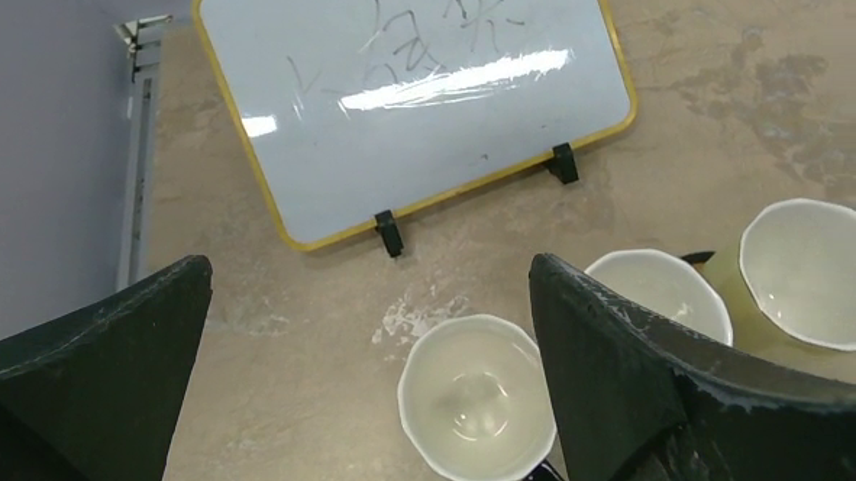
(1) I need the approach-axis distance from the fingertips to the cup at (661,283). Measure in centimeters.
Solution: Around 8.9 centimeters to go.
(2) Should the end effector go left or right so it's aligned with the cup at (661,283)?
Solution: I'm going with right.
